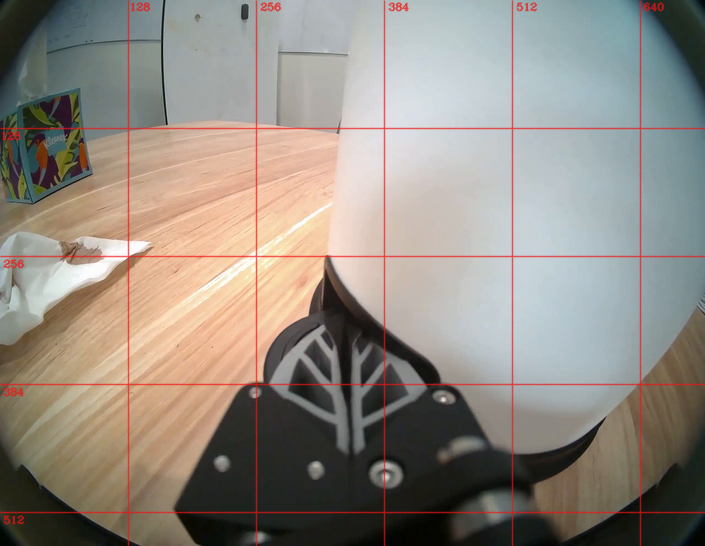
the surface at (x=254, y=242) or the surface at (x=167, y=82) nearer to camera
the surface at (x=254, y=242)
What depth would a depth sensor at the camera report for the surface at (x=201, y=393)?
10.6 centimeters
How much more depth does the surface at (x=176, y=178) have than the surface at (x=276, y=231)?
9.4 centimeters
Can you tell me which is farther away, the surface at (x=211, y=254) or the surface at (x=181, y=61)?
the surface at (x=181, y=61)
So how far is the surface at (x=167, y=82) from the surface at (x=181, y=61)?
18.6 centimeters
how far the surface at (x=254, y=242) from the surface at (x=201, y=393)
13.1 centimeters
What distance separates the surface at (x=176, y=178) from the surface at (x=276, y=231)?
20.5 centimeters
